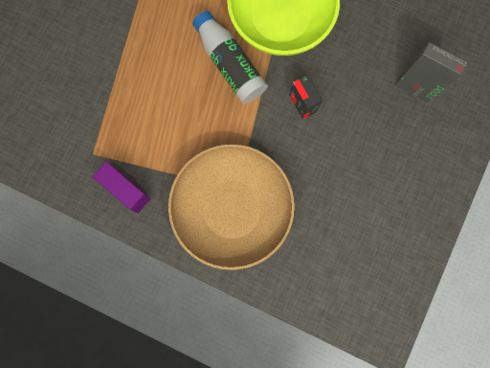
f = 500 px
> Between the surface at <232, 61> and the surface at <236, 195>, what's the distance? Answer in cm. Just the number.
18
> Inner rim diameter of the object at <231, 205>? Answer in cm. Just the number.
15
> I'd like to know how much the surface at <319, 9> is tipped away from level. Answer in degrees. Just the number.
38
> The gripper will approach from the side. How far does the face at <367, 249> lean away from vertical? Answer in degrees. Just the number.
90
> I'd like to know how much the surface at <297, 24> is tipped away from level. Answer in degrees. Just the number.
0
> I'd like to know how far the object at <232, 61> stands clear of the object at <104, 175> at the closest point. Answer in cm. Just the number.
18
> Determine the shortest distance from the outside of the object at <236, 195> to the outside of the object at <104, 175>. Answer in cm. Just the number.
3
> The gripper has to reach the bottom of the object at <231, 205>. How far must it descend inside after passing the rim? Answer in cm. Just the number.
5
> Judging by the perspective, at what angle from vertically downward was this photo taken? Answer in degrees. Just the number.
9
